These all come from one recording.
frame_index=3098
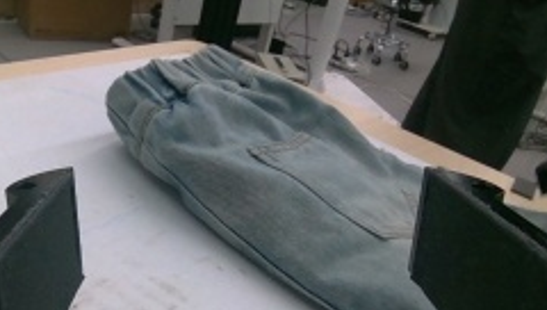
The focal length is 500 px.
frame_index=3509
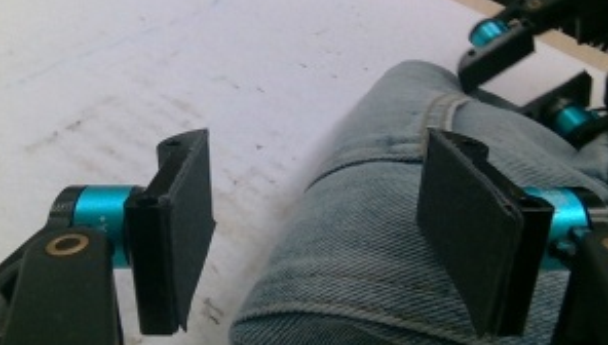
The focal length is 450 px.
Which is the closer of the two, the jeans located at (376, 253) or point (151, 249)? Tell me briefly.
Point (151, 249) is closer to the camera.
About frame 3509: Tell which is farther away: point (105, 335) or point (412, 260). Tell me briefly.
Probably point (412, 260).
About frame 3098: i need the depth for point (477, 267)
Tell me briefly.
91 mm or so.
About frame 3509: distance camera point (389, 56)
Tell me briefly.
Estimated at 304 mm.
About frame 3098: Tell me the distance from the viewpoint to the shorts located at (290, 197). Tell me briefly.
Maybe 283 mm.
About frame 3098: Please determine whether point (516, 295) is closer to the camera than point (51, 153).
Yes
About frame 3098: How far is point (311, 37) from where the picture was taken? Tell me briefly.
About 3361 mm.
